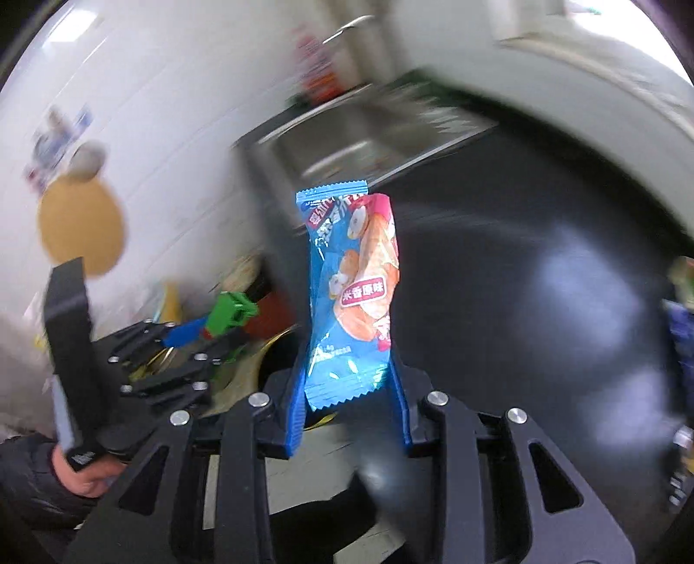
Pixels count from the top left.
Where along the depth axis is the spot at (195, 282), counting from the camera? -> 1.140 meters
Looking at this photo, what's the depth of the spot at (194, 440)? -> 0.059 meters
Check whether the spot at (293, 273) lies at a greater depth than the spot at (120, 289). Return a boolean. -> False
Tell me how far into the scene the spot at (278, 434) sits, measured from the camera. -> 0.067 meters
Which object has the greater depth, the spot at (410, 109) or the spot at (294, 221)? -> The spot at (410, 109)
